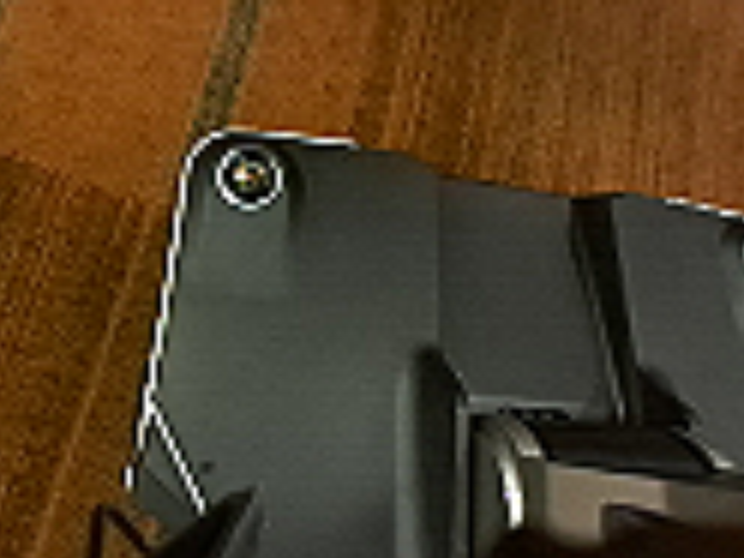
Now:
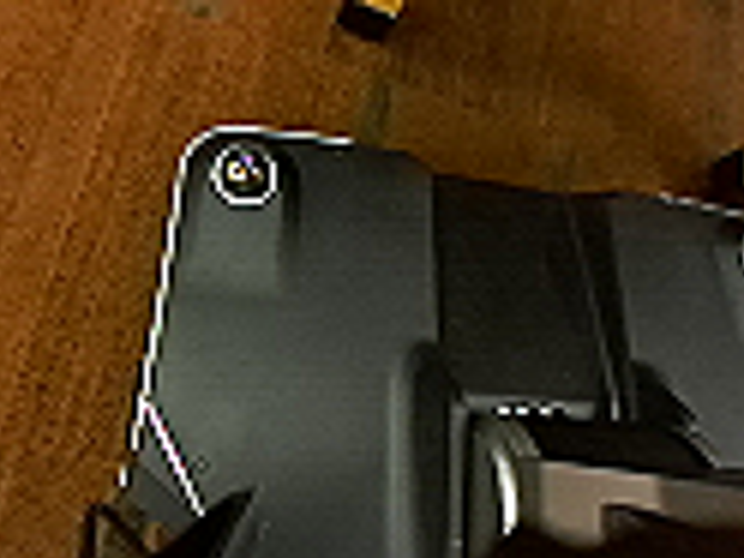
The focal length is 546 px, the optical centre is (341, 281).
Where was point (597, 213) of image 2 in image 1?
[598, 213]
